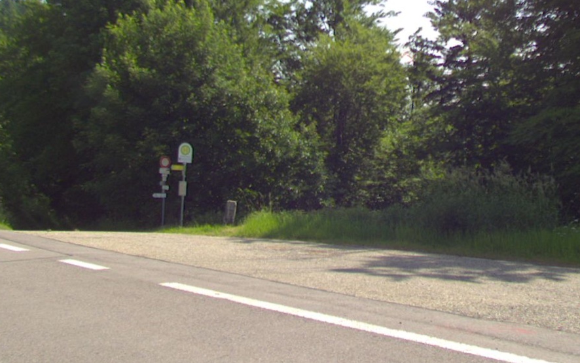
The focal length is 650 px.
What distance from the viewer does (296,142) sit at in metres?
25.4

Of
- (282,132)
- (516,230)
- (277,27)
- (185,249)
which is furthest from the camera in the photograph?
(277,27)

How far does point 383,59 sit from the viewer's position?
33.4 m

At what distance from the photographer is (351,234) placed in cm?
1760

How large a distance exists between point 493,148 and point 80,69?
2311 centimetres

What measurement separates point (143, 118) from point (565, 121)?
15508 mm

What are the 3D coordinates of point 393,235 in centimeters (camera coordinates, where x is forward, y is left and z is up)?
(1721, -273, -137)

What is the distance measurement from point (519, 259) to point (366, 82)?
19001 mm

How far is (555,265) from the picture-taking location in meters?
13.8

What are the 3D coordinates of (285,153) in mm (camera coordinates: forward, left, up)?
(23746, 158, 982)

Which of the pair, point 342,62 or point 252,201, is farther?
point 342,62

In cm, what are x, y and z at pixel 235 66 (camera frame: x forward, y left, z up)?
(2728, 226, 469)

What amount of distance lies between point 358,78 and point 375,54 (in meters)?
2.21

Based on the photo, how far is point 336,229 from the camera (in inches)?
707

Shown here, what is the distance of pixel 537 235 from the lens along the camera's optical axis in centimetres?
1530

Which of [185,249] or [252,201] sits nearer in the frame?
[185,249]

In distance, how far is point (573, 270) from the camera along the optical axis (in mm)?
12240

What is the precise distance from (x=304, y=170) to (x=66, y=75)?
16293 mm

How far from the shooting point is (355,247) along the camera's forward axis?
649 inches

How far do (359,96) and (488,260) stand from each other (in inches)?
756

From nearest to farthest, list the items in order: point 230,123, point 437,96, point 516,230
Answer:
point 516,230
point 230,123
point 437,96

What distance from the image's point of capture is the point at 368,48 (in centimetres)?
3425
